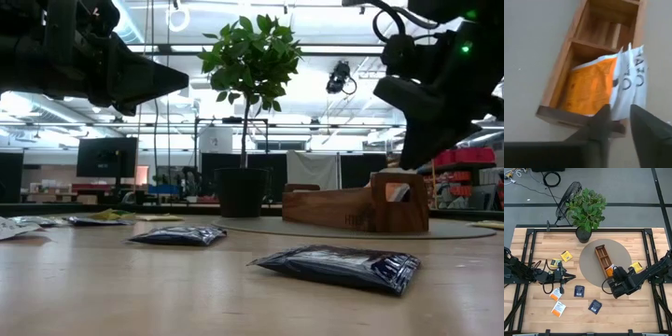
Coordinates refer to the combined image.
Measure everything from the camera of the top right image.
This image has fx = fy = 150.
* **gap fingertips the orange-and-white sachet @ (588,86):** 2 inches.
